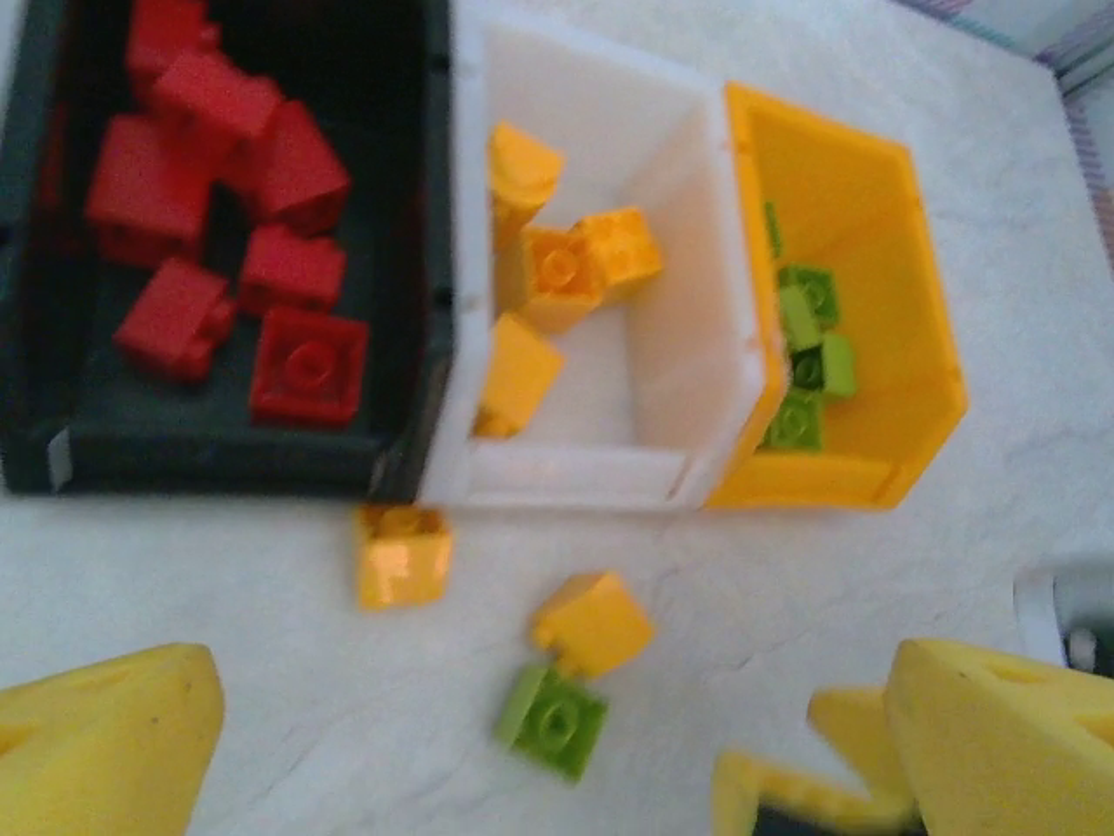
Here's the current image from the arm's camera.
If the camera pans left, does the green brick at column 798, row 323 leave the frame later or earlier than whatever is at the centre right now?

Earlier.

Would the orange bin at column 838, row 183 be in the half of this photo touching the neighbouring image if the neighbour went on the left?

No.

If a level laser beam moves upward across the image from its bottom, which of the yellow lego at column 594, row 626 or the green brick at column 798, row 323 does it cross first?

The yellow lego.

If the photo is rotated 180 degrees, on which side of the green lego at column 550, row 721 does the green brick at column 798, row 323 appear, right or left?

Left.

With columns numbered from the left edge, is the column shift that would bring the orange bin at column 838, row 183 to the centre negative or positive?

Negative.

